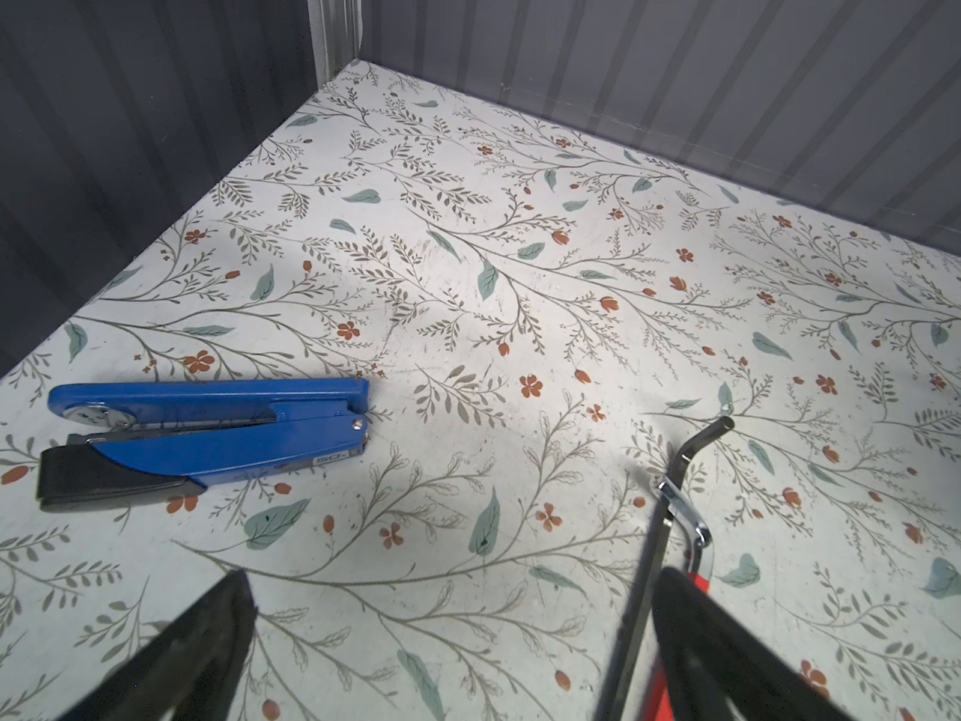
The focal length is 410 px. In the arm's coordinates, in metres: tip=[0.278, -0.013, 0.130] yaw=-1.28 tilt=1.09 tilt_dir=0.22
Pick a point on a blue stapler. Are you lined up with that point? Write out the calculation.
Blue stapler: pixel (188, 437)
Where the gripper would land if lowered vertically: (415, 634)
Error right in the picture: about -0.116 m
Error up in the picture: about 0.074 m
Picture right, in the arm's axes = (cos(yaw), sin(yaw)) = (cos(-1.28), sin(-1.28)) = (0.287, -0.958)
Picture up, in the arm's axes = (-sin(yaw), cos(yaw)) = (0.958, 0.287)
Move = error right * picture right + error up * picture up = -0.116 * (0.287, -0.958) + 0.074 * (0.958, 0.287) = (0.038, 0.132) m
Target = tip + move = (0.278, -0.013) + (0.038, 0.132) = (0.316, 0.119) m
Distance to move = sqrt(0.038^2 + 0.132^2) = 0.137 m
Lined up (within 0.02 m)? 0.137 >= 0.02, so no
